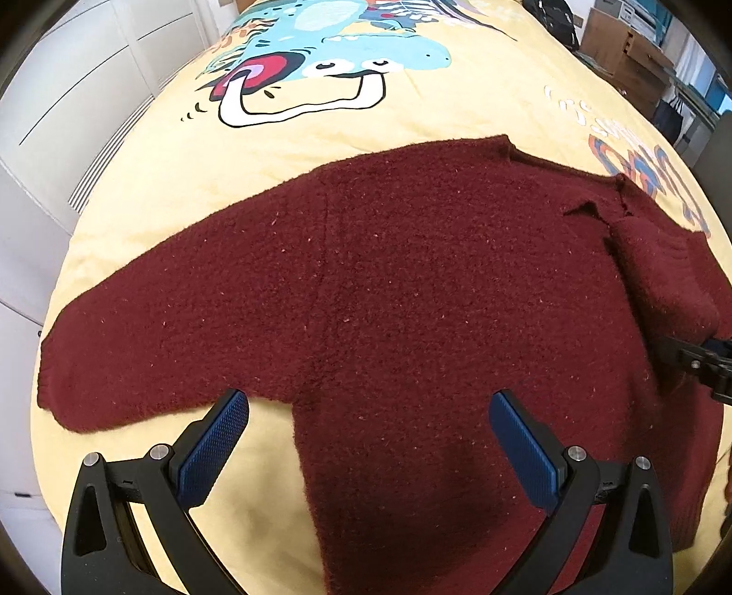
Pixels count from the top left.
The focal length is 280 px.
1. How far is the point at (x=230, y=325) from where the picture was taken?
Options: 39.0 cm | 17.9 cm
17.9 cm
2. Verify: the yellow cartoon-print bedspread at (x=148, y=181) has smaller depth from the camera than the point at (x=283, y=226).
Options: No | Yes
No
3. Checking: how far is the point at (x=234, y=473) from my camera right now?
Options: 9.7 cm | 15.1 cm
15.1 cm
4. Could you estimate how far the point at (x=559, y=317) is from the camera?
Options: 30.7 cm | 5.2 cm | 9.4 cm | 17.0 cm
17.0 cm
5. Please identify which of the point at (x=400, y=433) and the point at (x=133, y=261) is nearest the camera.
Options: the point at (x=133, y=261) | the point at (x=400, y=433)
the point at (x=400, y=433)
6. how far is the yellow cartoon-print bedspread at (x=148, y=181) from the point at (x=283, y=226) in real life
Options: 9.7 cm | 16.2 cm | 26.9 cm
26.9 cm
